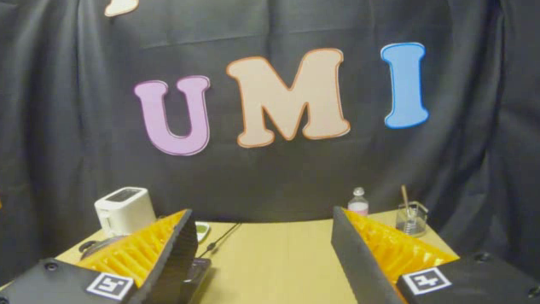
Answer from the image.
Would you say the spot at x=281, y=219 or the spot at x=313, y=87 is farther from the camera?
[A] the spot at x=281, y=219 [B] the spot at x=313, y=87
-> A
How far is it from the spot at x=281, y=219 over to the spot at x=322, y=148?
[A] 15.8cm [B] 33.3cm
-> B
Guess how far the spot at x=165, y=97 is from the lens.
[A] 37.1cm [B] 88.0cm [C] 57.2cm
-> B
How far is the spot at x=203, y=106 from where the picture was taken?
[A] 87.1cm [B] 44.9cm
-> A
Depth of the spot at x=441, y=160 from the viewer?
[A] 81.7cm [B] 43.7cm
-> A
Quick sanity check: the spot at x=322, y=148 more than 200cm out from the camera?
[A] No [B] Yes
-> A
